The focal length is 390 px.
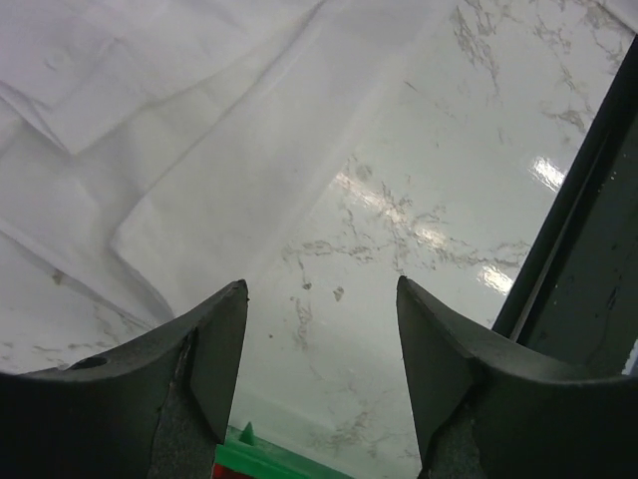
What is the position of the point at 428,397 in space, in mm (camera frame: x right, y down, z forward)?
(28, 42, 105)

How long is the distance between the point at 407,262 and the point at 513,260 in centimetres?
10.4

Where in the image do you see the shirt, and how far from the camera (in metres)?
[150, 130], 0.254 metres

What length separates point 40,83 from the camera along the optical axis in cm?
21.4

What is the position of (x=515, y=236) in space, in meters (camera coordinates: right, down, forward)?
(0.167, -0.004, 0.339)

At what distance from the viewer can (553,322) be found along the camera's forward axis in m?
0.352

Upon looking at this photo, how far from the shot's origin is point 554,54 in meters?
0.342

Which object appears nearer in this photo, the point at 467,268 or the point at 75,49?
the point at 75,49

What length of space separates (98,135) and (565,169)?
372mm

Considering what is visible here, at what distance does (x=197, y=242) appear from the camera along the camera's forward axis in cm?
26.5

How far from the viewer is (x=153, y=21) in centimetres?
24.7

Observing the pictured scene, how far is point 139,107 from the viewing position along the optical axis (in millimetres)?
231

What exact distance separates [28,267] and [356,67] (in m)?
0.257

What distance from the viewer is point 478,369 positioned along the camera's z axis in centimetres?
7.1

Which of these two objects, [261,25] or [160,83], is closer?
[160,83]

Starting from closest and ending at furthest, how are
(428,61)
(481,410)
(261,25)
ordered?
1. (481,410)
2. (261,25)
3. (428,61)

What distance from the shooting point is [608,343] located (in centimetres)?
36.7

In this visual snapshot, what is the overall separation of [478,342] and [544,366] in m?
0.017
